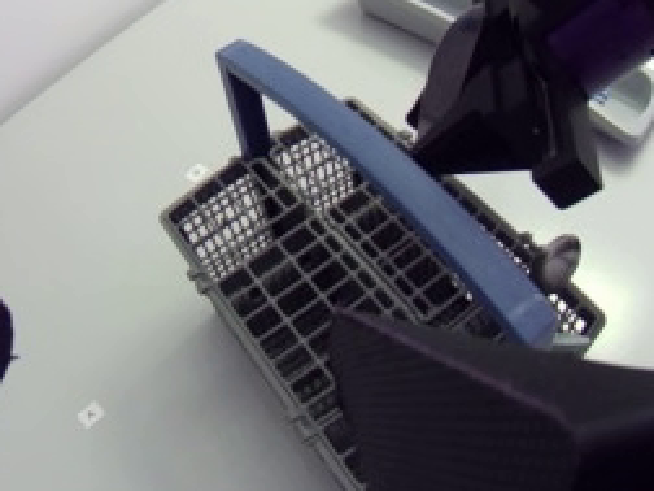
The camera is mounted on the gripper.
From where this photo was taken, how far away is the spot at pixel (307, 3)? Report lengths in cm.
Depth: 64.4 centimetres.

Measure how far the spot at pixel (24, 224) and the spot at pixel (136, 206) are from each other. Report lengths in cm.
That's roughly 11.8 centimetres.

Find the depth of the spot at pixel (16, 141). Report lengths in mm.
About 576 millimetres.

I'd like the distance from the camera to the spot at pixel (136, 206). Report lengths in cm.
Roughly 50.5 centimetres.

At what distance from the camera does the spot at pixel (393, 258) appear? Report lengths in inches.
Maybe 12.1 inches.

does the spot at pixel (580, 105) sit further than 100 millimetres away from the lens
Yep

